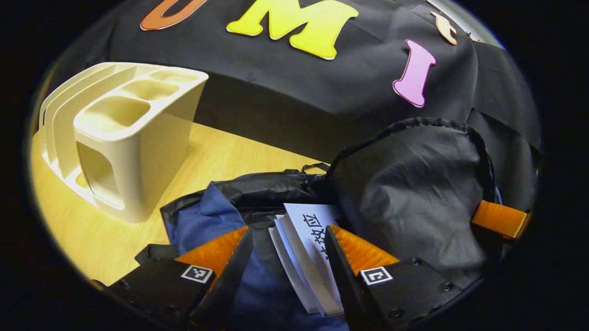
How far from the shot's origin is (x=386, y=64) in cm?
38.6

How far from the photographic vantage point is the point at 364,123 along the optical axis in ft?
1.561

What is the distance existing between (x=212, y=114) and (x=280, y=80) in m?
0.217

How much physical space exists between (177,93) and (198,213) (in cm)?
16.0

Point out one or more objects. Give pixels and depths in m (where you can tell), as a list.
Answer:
- cream bookshelf [127,142]
- blue schoolbag [209,218]: 0.158 m

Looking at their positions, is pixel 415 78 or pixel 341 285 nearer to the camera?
pixel 341 285

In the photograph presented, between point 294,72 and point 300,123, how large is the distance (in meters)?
0.172

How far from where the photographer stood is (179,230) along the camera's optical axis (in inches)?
5.36

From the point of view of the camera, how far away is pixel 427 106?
0.402 metres

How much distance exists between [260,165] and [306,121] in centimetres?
20.3

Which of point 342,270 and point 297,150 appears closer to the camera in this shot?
point 342,270

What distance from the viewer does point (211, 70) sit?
35.1cm

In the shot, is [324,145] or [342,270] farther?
[324,145]

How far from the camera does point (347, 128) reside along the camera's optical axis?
19.23 inches

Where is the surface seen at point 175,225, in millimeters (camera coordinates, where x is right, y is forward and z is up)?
(-129, 141, -76)

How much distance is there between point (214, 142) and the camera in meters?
0.390

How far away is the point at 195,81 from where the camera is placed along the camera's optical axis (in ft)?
0.623

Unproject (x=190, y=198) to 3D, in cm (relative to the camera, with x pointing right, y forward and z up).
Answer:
(-12.3, 17.2, -4.5)
